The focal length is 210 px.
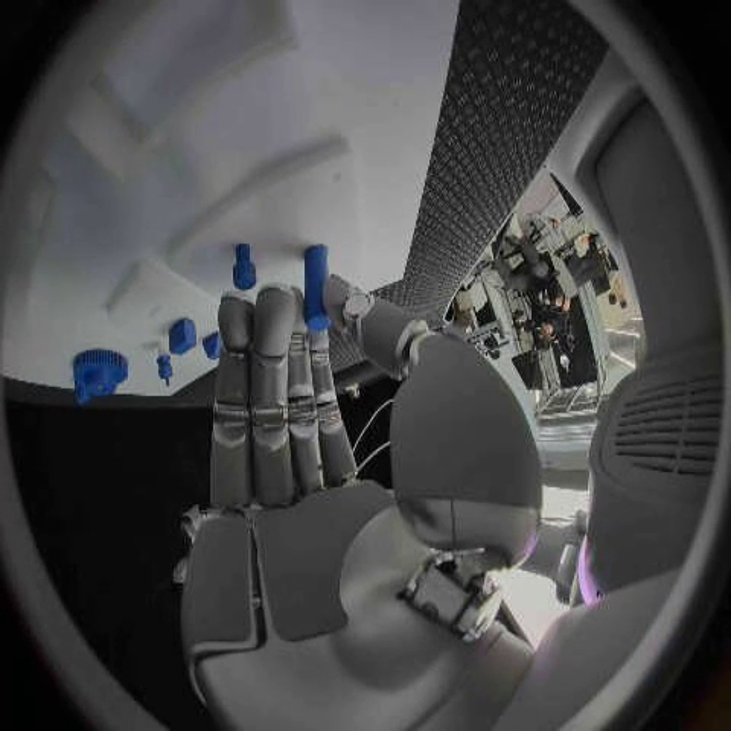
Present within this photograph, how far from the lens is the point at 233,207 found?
8.0 centimetres

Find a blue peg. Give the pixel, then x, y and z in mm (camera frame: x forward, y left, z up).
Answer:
(316,285), at (117, 26, 37)

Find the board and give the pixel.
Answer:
(230, 154)

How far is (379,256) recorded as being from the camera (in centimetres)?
18.1

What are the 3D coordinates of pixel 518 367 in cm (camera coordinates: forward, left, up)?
(244.8, -231.2, -5.1)

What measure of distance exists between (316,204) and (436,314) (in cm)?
41.8

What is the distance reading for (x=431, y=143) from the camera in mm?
88

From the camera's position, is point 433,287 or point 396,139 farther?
point 433,287

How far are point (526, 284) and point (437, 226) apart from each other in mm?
2452

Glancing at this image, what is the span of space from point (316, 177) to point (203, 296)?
4.15 inches

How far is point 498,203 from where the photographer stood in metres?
0.153

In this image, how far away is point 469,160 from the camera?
0.342 ft

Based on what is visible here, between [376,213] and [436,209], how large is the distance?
0.058 metres

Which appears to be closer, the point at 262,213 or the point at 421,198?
the point at 262,213

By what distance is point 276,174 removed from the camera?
7.7 cm

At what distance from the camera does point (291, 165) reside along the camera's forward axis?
7.6cm

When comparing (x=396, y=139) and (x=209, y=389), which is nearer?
(x=396, y=139)

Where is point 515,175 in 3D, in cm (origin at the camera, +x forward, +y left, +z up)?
(11.9, -13.7, 13.2)

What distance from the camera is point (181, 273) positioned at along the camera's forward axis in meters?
0.095
